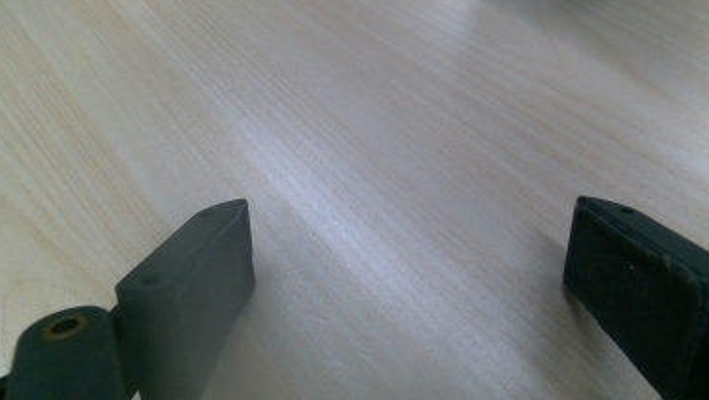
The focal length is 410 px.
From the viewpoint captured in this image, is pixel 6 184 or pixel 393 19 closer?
pixel 6 184

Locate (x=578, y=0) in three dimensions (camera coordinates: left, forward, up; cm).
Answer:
(-8.5, 15.0, 7.6)

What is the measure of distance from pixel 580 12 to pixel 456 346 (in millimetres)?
132

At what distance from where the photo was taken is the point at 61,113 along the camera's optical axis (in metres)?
0.14

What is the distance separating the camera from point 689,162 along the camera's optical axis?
0.378 feet

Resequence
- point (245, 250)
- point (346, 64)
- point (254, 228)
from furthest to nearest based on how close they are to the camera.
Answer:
point (346, 64) > point (254, 228) > point (245, 250)

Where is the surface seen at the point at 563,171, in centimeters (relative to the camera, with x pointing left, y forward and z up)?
(-6.1, 11.6, 0.8)

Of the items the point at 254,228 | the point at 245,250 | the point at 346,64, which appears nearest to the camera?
the point at 245,250

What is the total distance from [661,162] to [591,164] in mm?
21

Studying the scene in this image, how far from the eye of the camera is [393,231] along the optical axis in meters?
0.11

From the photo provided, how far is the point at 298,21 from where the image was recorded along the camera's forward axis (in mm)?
152

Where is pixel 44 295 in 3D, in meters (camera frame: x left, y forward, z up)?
(0.078, 0.106, -0.024)

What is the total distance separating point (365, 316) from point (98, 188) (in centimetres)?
8.6

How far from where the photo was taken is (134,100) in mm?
137

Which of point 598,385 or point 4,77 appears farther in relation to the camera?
point 4,77

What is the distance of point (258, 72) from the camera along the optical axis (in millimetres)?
141

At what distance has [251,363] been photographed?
0.10m

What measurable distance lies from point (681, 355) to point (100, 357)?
0.08 m

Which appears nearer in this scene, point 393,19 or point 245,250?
point 245,250

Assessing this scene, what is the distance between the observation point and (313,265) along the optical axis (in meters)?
0.11

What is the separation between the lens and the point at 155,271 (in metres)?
0.06

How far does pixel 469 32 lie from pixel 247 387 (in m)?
0.13
